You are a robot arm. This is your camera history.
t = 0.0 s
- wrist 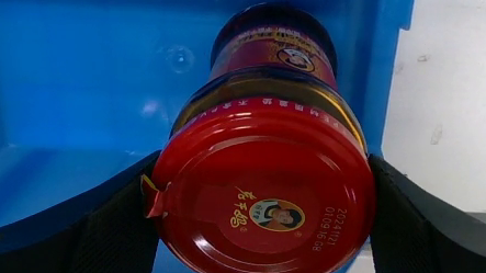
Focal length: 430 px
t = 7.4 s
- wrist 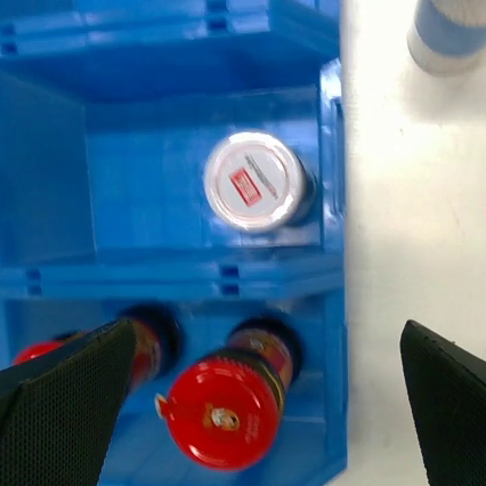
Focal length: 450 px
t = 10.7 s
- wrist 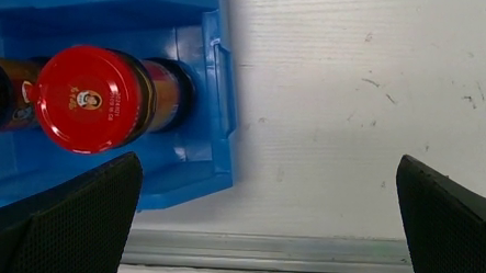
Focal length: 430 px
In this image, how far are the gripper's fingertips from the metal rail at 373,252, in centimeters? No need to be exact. 28 cm
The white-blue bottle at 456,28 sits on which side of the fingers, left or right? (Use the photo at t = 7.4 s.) right
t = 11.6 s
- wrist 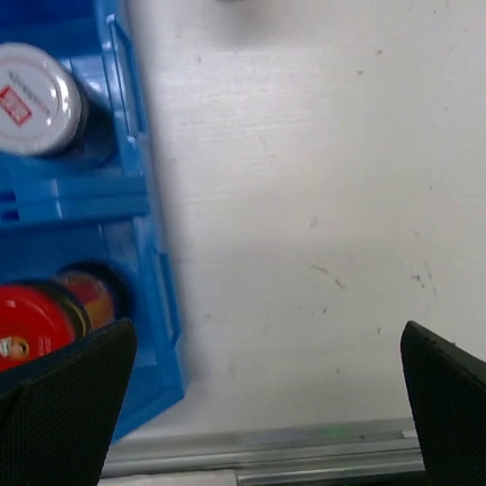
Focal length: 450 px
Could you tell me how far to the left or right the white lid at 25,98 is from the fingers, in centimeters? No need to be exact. 14 cm left
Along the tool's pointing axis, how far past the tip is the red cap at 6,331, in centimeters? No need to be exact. 4 cm
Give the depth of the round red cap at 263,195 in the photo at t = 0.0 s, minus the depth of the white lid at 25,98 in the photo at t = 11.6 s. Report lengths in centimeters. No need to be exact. -14 cm
